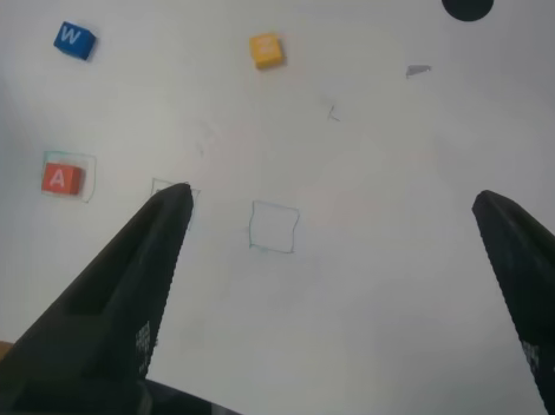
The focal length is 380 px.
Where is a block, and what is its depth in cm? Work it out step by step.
Pixel: (76, 40)
Edges: (69, 55), (80, 27)
Apparent size = sqrt((80 - 69)^2 + (55 - 27)^2) = 30 px
Physical size ≈ 3.1 cm
Depth = focal length * physical size / apparent size = 380 * 3.1 / 30 = 39.3 cm
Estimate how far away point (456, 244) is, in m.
0.408
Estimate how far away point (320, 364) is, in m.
0.400
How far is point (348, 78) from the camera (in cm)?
42.0
